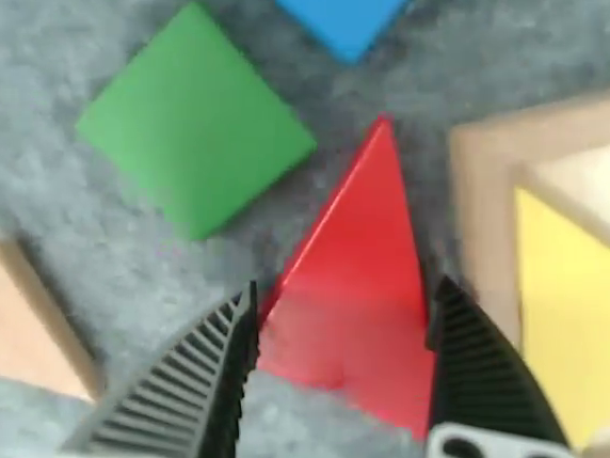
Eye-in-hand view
Query: Report the point-to-point distance between the red triangle at pixel (357, 259) and the green square at pixel (193, 117). Reply in plain English.
Result: 46mm or so.
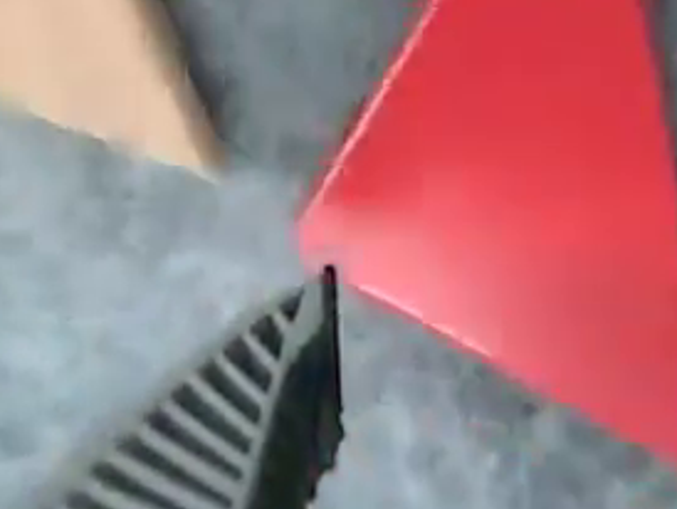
Query: Report the point-to-point distance between the point at (6, 371) and the tan wooden triangle at pixel (65, 8). Reply in plain English.
Result: 55mm or so.
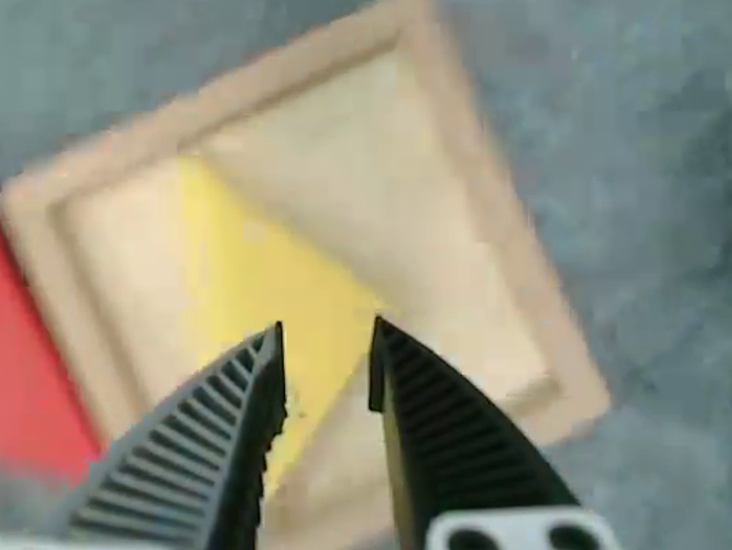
Query: Report the point-to-point distance between the yellow triangle at pixel (257, 279) and the square wooden tray at pixel (462, 114). Reply in plain English.
Result: 69mm or so.
